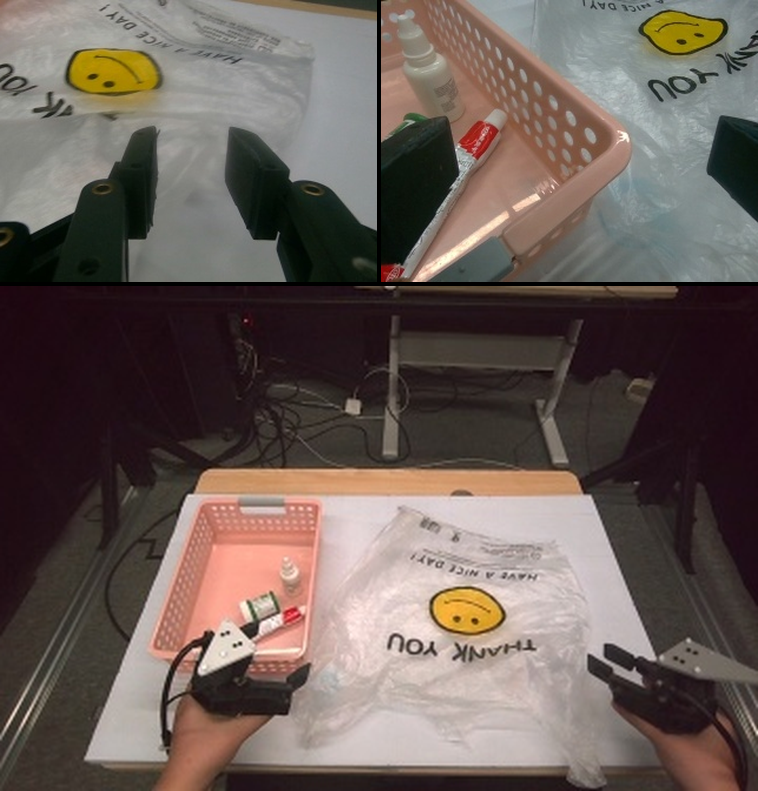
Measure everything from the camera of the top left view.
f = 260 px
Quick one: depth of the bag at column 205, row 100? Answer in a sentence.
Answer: The camera is separated from the bag at column 205, row 100 by 24.2 cm.
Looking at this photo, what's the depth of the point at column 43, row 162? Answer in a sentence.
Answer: The depth of the point at column 43, row 162 is 19.8 cm.
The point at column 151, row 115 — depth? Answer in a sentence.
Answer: The camera's distance to the point at column 151, row 115 comes out to 22.4 cm.
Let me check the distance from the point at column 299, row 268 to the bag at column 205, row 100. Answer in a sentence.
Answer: distance from the point at column 299, row 268 to the bag at column 205, row 100 is roughly 19.1 cm
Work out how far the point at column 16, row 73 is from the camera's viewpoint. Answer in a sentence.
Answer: From the viewpoint of this photo, the point at column 16, row 73 is 28.1 cm away.
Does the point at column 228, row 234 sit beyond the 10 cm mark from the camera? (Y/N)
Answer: Y
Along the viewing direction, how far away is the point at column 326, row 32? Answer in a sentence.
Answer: The scene depth at the point at column 326, row 32 is 34.2 cm.
